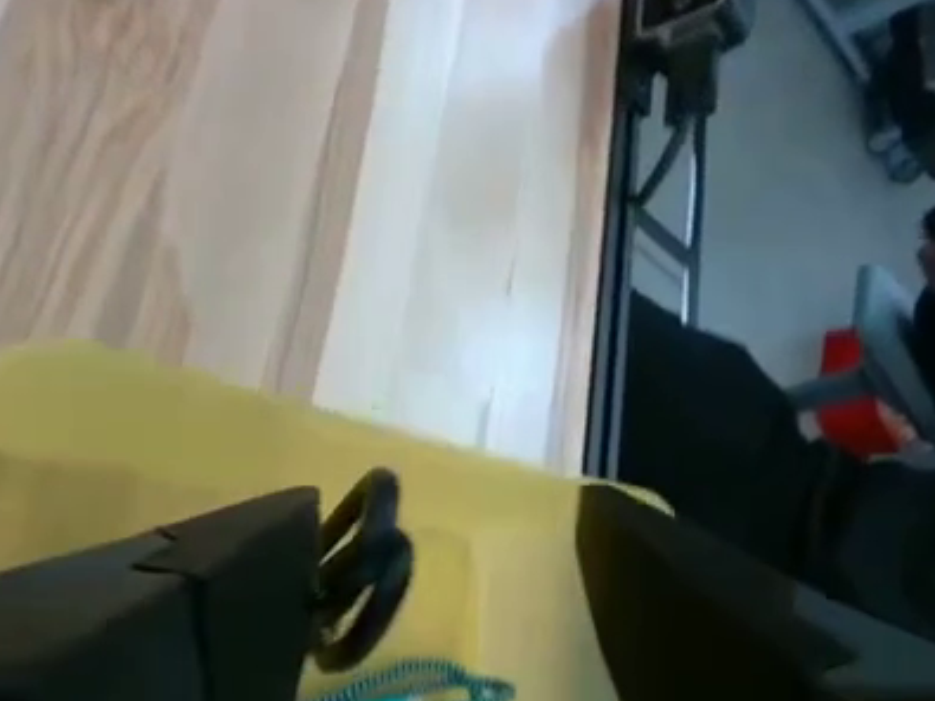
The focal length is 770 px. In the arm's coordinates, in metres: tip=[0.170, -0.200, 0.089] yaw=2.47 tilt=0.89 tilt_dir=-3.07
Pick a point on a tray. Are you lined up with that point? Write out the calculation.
Tray: pixel (65, 467)
Where the gripper would land if lowered straight down: (137, 533)
Error right in the picture ≈ -0.018 m
Error up in the picture ≈ 0.015 m
Picture right, in the arm's axes = (cos(yaw), sin(yaw)) = (cos(2.47), sin(2.47)) = (-0.783, 0.622)
Picture up, in the arm's axes = (-sin(yaw), cos(yaw)) = (-0.622, -0.783)
Move = error right × picture right + error up × picture up = -0.018 × (-0.783, 0.622) + 0.015 × (-0.622, -0.783) = (0.005, -0.023) m
Goal = tip + move = (0.170, -0.200) + (0.005, -0.023) = (0.175, -0.223) m
Length of the move = √(0.005² + (-0.023)²) = 0.024 m
Lined up (within 0.02 m)? 0.024 ≥ 0.02, so no
